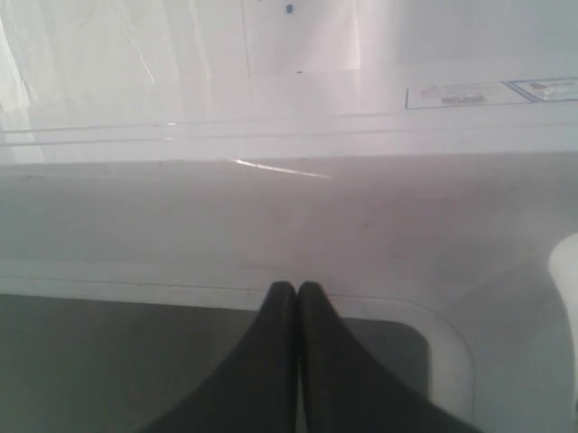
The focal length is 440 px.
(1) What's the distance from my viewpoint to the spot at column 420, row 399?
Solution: approximately 67 mm
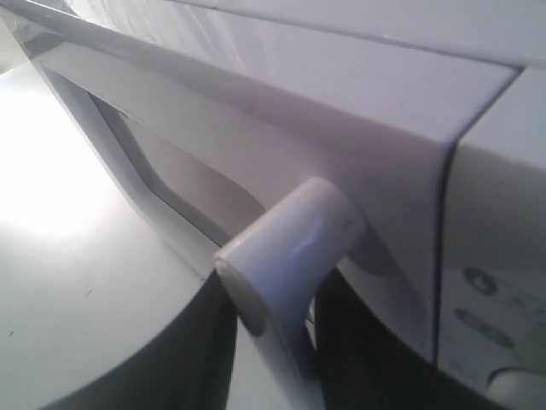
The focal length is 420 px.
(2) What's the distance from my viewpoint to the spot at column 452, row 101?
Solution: approximately 82 mm
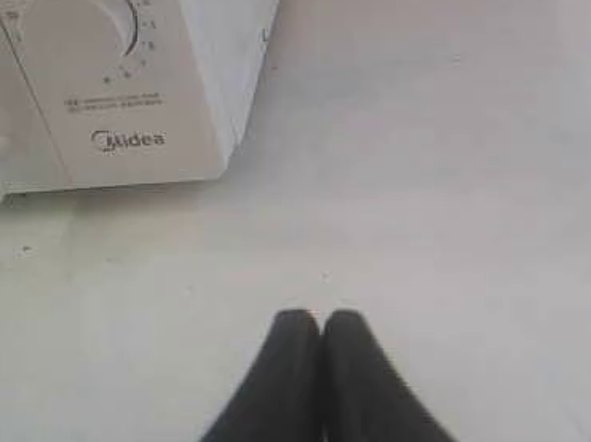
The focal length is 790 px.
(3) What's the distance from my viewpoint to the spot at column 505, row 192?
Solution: approximately 372 mm
